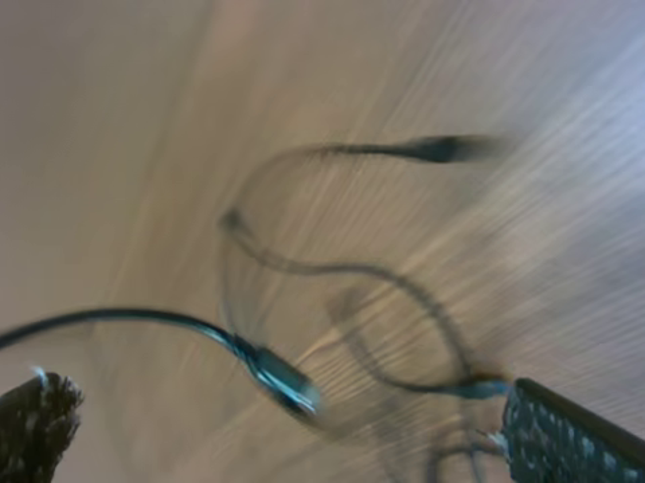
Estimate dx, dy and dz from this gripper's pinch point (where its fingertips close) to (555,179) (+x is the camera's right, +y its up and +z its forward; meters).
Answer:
(0.134, 0.069, 0.152)

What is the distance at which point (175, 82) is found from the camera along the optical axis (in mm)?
545

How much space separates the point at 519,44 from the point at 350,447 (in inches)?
13.11

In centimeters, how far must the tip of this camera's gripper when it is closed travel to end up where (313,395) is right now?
33.7

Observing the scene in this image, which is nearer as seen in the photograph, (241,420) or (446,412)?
(446,412)

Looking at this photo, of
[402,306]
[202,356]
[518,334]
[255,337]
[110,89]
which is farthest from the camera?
[202,356]

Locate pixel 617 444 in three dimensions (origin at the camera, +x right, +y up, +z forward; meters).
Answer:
(0.045, -0.031, 0.069)

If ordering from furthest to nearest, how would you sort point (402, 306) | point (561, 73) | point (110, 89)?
point (110, 89) → point (402, 306) → point (561, 73)

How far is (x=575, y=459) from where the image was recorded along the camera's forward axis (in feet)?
0.251

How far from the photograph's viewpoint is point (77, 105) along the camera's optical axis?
50.2cm

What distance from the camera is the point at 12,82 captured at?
0.444 metres

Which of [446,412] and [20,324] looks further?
[20,324]

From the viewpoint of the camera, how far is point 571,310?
0.247 meters

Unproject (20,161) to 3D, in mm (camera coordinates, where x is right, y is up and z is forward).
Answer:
(-381, 101, 523)

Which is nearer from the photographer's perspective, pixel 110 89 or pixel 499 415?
pixel 499 415

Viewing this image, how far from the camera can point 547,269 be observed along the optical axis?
25.4cm

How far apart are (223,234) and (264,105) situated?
6.27 inches

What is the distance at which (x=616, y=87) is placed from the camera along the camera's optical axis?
0.223 meters

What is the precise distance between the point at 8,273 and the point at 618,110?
2.627 feet

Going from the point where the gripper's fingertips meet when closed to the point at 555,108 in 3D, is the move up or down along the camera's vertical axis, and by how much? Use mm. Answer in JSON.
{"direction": "up", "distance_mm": 107}

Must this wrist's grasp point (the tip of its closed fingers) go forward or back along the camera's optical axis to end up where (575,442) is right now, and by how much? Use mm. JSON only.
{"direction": "back", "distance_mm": 19}

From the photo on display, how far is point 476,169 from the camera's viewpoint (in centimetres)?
27.9

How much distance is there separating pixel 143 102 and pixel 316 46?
286 millimetres

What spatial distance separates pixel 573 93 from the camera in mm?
236

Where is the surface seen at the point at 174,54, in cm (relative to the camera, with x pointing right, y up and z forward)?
(-17.9, 22.6, 51.2)

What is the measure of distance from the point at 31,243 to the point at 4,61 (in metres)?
0.316

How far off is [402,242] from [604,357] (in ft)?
0.453
